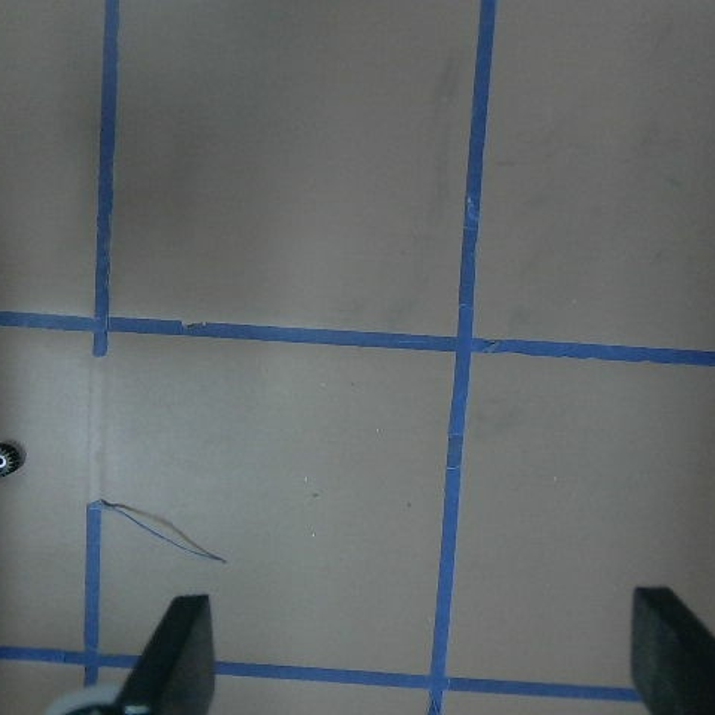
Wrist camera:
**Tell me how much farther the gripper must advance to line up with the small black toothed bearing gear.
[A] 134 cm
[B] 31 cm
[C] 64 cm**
[B]

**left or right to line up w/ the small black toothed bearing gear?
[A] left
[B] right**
[A]

